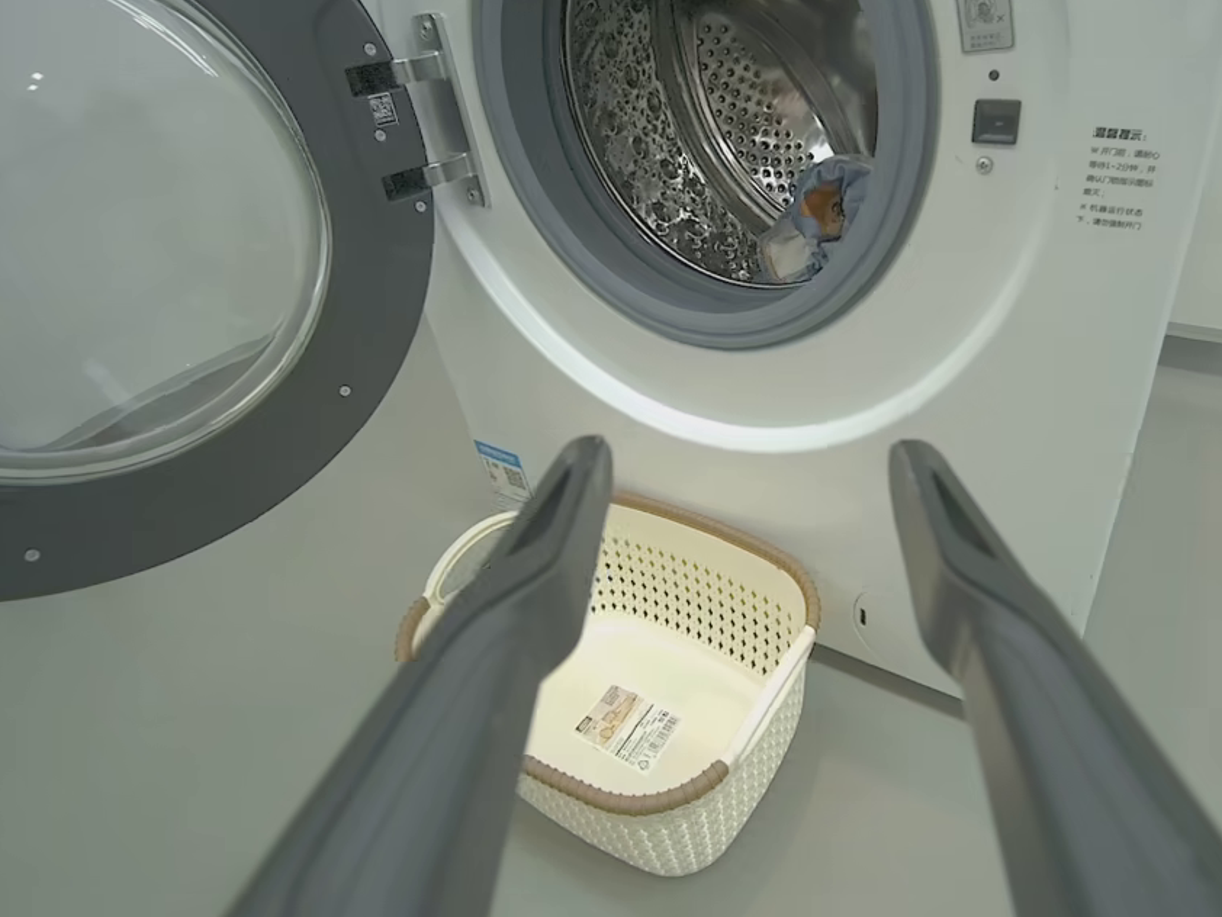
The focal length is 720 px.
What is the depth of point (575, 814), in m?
0.488
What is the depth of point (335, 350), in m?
0.496
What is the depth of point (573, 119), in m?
0.558
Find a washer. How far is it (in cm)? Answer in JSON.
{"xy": [190, 128], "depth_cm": 39.8}
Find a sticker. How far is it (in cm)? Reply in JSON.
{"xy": [629, 726], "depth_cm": 59.6}
